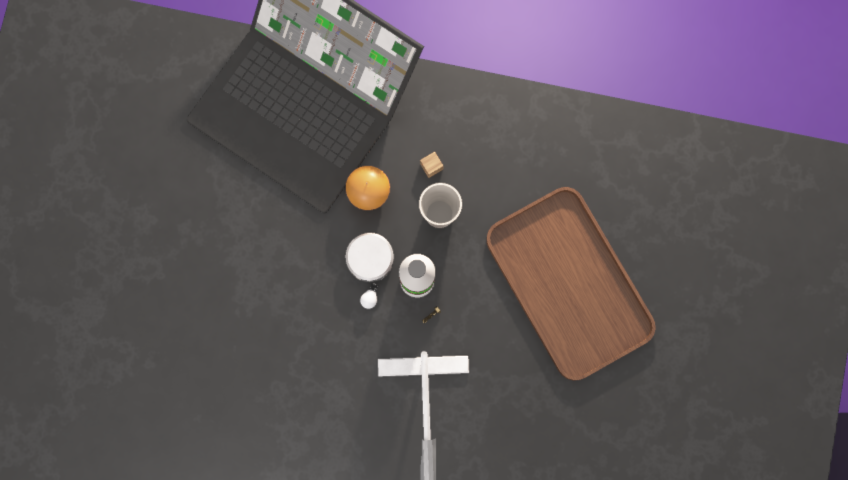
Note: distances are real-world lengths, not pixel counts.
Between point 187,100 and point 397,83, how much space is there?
1.304 ft

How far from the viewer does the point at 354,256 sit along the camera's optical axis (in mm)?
2165

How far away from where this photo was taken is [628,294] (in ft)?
7.182

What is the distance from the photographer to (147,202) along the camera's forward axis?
2214 mm

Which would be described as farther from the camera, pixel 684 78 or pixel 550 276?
pixel 684 78

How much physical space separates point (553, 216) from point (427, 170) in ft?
0.798

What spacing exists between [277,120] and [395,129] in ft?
0.708

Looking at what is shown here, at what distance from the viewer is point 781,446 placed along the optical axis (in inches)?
84.75

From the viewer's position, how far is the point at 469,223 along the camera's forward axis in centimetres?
221.1

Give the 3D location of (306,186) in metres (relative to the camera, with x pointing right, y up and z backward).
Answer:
(-0.213, 0.097, -2.208)

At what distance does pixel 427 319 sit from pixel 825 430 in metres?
0.730

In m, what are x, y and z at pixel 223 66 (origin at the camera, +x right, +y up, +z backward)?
(-0.369, 0.319, -2.243)

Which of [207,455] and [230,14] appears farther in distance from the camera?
[230,14]

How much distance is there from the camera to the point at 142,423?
84.82 inches

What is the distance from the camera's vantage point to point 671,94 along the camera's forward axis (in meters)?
3.175

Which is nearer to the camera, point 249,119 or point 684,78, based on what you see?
point 249,119

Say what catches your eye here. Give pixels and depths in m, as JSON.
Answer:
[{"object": "bulb", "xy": [369, 297], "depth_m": 2.161}, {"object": "bottle", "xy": [417, 275], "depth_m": 2.023}]

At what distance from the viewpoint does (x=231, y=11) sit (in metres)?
3.205
